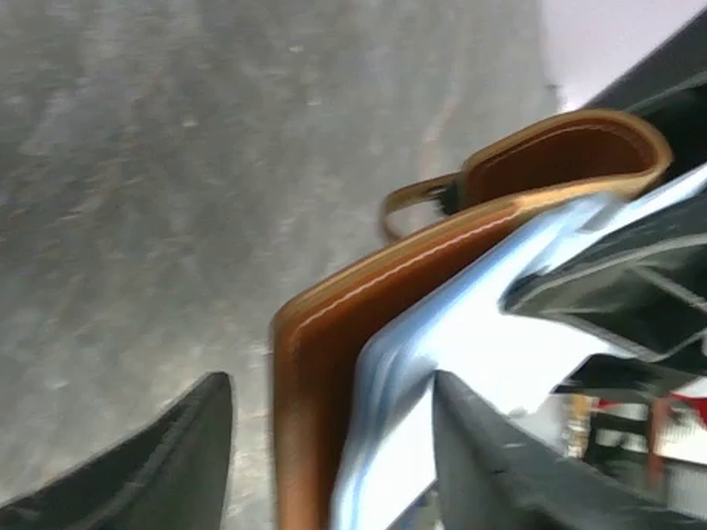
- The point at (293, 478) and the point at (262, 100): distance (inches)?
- ~6.3 inches.
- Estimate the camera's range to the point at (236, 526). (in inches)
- ~10.1 inches.
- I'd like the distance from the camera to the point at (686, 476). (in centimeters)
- ~386.8 centimeters.
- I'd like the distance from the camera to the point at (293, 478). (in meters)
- ~0.137 meters.
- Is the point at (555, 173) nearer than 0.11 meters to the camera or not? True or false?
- False.
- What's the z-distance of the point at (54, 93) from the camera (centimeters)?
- ~17.4 centimeters.
